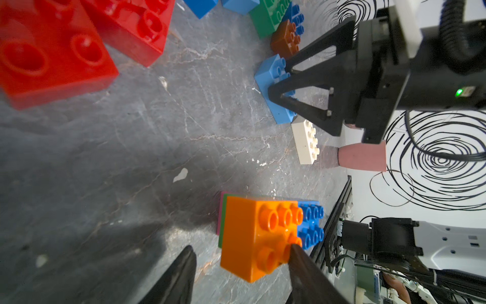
Which way and how far, horizontally and vertically, to line the fingers up with the green brick seen at (267, 14)? Reply in plain English. Needs 3 cm to the right and 13 cm up to point at the green brick seen at (267, 14).
Which way and how far, horizontally and vertically, to line the fingers up with the blue brick seen at (270, 73)? Reply in plain English. Needs 3 cm to the right and 8 cm up to point at the blue brick seen at (270, 73).
Which way and how far, horizontally and vertically, to line the fingers up with the orange brick seen at (262, 223)? Reply in plain English. Needs 1 cm to the right and 3 cm up to point at the orange brick seen at (262, 223).
how far in front of the tool tip is the green brick seen at (267, 14), along the approach
Reply in plain English. 15 cm more.
